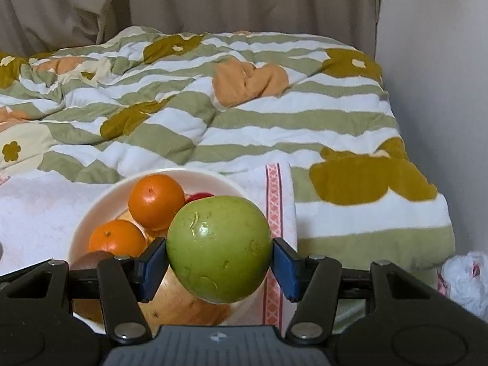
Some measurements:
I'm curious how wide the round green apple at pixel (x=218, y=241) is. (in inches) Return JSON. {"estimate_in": 1.8}
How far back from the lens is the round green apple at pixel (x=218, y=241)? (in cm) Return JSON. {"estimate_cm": 11.9}
